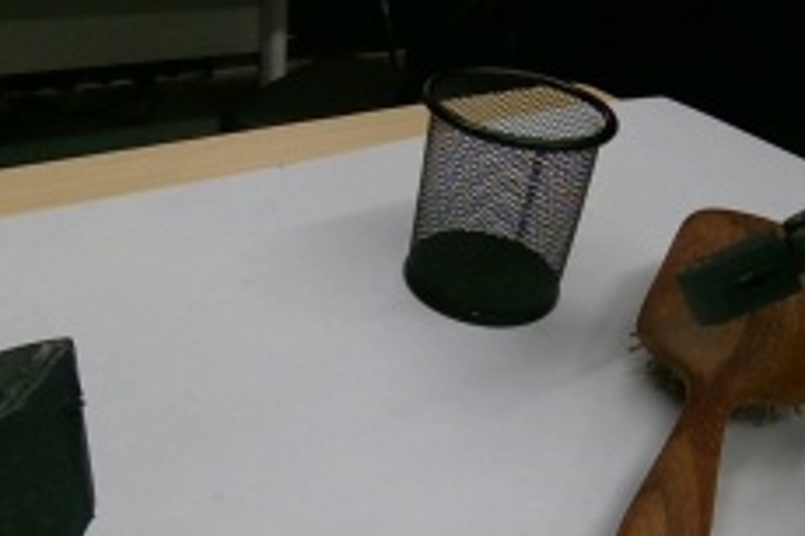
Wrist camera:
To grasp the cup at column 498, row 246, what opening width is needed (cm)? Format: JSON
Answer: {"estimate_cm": 7.4}
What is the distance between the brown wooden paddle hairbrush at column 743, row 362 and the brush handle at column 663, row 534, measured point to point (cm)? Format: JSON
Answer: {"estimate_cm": 9.9}
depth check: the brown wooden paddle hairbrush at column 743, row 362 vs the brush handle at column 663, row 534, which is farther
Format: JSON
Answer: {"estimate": "brown wooden paddle hairbrush"}
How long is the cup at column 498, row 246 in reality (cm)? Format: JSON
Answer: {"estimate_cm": 12.6}
